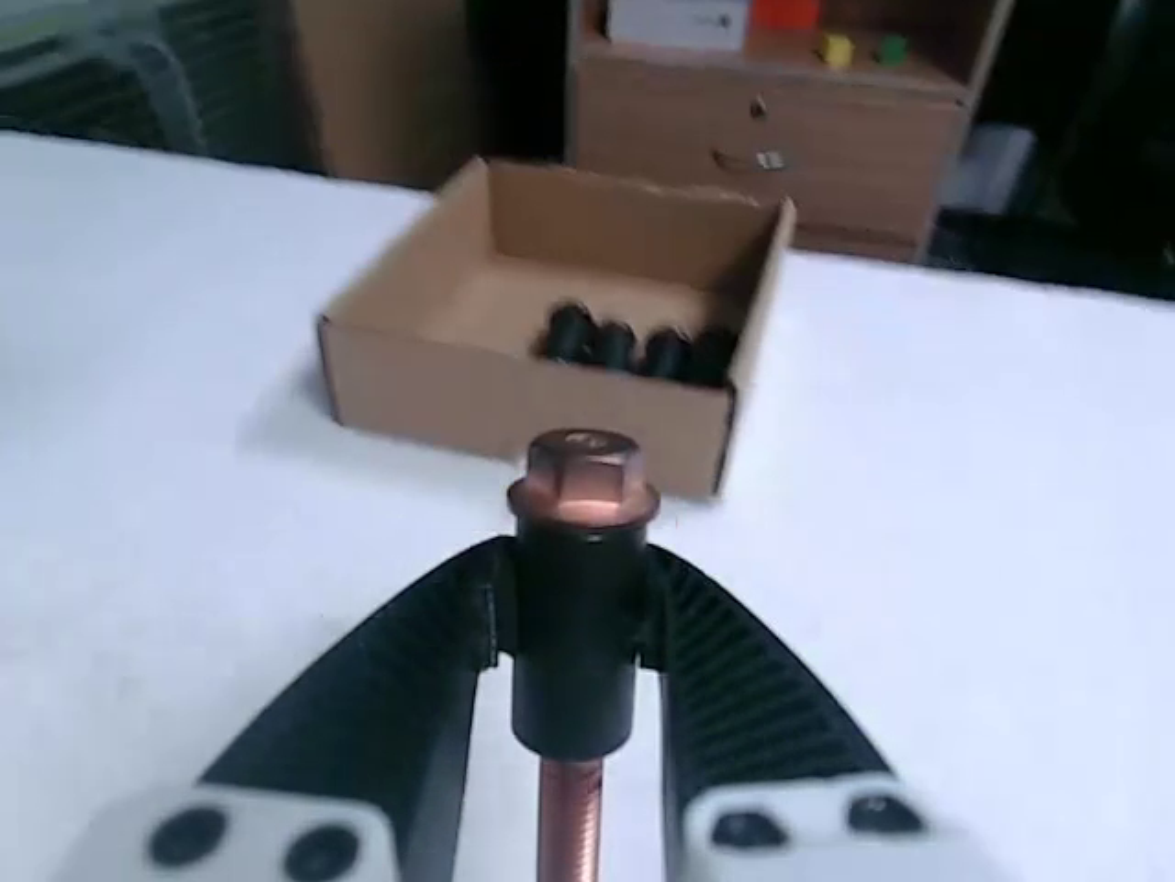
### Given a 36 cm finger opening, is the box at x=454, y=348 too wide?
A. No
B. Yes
A. No

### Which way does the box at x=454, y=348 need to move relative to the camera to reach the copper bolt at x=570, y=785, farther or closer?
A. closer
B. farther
A. closer

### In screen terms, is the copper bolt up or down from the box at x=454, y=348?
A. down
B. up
A. down

